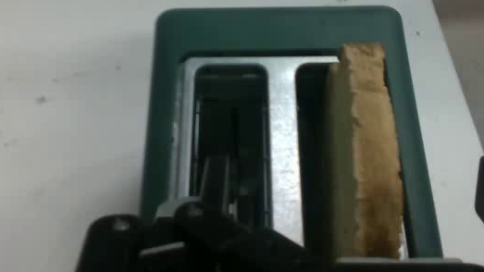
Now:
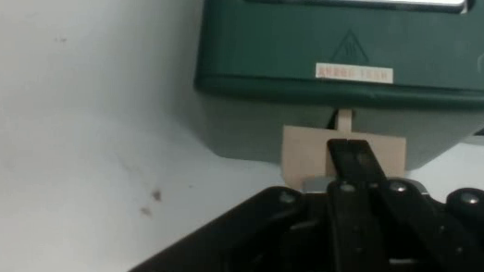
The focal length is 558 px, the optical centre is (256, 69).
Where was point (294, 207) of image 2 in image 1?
moved
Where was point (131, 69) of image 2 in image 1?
out of view
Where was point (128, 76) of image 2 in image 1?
out of view
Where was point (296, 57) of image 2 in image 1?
out of view
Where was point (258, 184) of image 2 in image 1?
out of view
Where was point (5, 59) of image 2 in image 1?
out of view
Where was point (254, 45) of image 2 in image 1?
out of view
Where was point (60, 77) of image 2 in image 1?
out of view
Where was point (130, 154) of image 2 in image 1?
out of view
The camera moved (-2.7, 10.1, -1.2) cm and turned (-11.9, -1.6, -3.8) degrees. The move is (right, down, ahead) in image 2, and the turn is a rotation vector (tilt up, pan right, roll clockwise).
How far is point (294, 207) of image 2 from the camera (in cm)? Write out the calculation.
In image 1: it moved, so can't triangulate
Estimated depth ≈ 13.2 cm
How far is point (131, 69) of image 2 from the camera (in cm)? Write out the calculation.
In image 1: out of view, so can't triangulate
Estimated depth ≈ 39.9 cm
